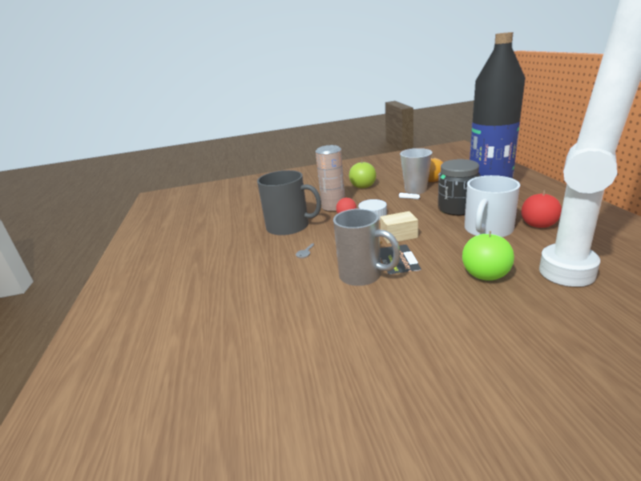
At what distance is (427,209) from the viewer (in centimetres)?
82.9

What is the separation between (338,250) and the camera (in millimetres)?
606

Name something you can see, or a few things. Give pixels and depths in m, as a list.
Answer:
- block (400, 225): 0.708 m
- mug (361, 247): 0.582 m

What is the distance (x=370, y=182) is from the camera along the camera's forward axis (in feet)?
3.111

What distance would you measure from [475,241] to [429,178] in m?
0.394

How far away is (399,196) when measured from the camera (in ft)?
2.929

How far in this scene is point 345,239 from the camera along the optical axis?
1.908 feet

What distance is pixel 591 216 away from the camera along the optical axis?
51.8 cm

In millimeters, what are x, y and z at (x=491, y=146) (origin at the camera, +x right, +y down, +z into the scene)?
(334, -184, 781)

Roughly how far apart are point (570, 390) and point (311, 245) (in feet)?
1.478

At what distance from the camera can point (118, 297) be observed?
0.656 m

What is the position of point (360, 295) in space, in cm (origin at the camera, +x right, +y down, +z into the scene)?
(5.9, 8.1, 59.2)

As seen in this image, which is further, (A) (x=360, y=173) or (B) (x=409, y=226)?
(A) (x=360, y=173)

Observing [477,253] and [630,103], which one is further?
[477,253]

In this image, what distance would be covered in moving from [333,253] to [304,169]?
1.661 feet

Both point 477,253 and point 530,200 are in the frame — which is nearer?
point 477,253

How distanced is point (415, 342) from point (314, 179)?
0.661 m

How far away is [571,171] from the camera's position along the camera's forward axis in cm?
49.5
